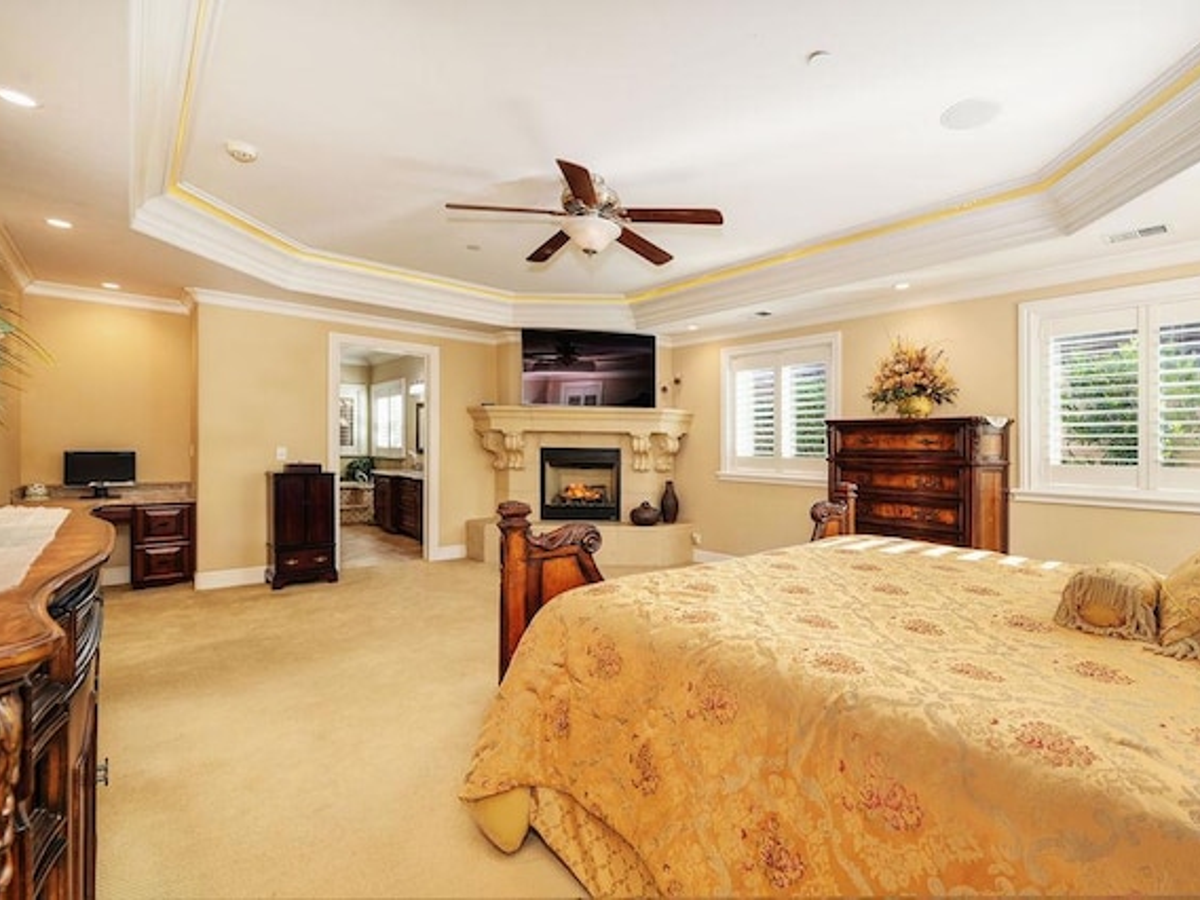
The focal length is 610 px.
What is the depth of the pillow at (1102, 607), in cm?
157.6
